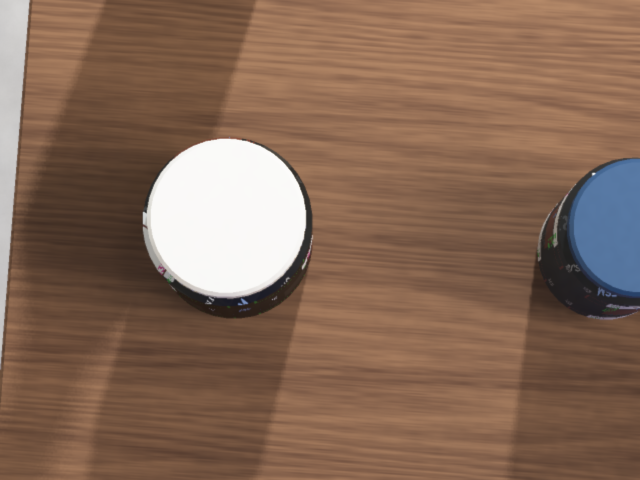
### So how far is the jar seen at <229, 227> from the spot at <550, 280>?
8 inches

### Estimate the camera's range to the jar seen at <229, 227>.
47 inches

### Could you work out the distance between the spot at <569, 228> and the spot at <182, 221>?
7 inches

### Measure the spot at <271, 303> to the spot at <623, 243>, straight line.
8 inches

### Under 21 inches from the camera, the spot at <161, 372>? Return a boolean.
false

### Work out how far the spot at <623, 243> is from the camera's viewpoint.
46 inches

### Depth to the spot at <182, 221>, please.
47 inches

